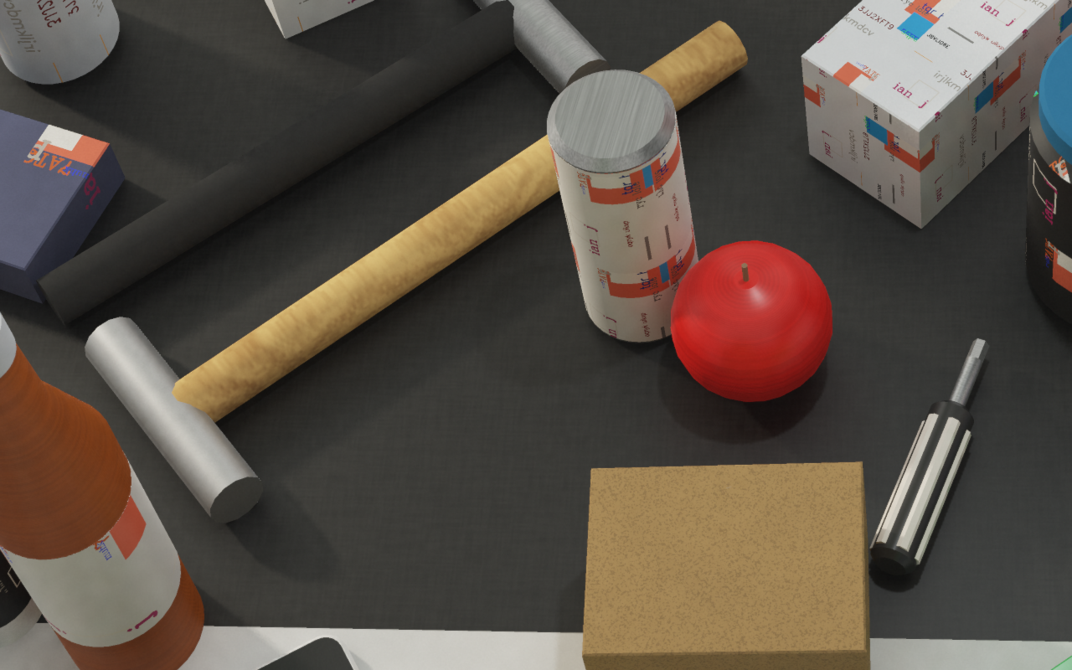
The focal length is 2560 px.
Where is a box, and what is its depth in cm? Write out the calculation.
Position in the image: (728, 568)
Opposite edges: (586, 566), (868, 566)
Span in the image = 868 − 586 = 282 px
Real span ≈ 11.0 cm
Depth = focal length × real span / span in the image = 2560 × 11.0 / 282 = 99.9 cm
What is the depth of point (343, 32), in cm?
126.3
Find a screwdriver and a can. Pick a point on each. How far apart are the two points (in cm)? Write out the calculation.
Screwdriver: at (927, 475), depth ≈ 105.7 cm
Can: at (624, 199), depth ≈ 104.4 cm
Gap in the image plane ≈ 16.9 cm
Depth gap = 105.7 − 104.4 = 1.3 cm
Straight-line distance = √(gap in the image plane² + depth gap²) = √(16.9² + 1.3²) = 16.9 cm
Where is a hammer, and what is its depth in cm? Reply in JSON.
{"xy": [344, 303], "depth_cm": 114.3}
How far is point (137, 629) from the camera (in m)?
1.041
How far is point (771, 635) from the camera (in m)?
0.975
